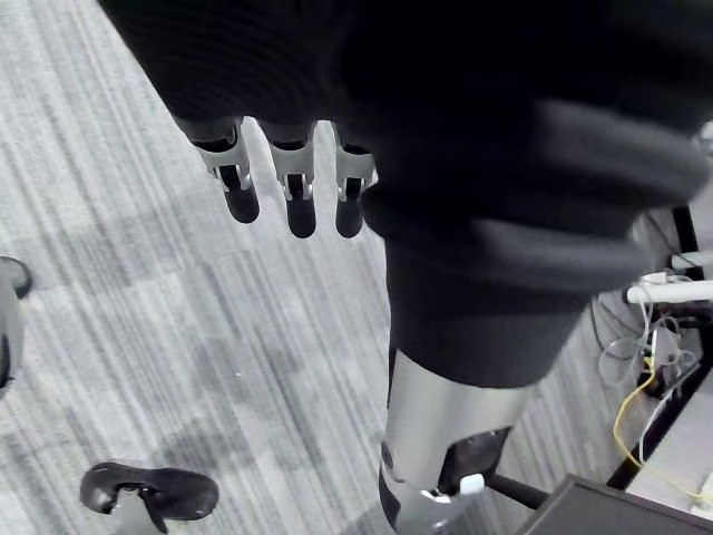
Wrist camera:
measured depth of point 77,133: 49.7 cm.
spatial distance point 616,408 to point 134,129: 146.8 cm.
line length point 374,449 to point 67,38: 87.9 cm.
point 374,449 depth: 70.5 cm.
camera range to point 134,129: 53.2 cm.
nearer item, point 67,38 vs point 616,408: Point 67,38.
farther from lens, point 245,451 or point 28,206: Point 245,451.
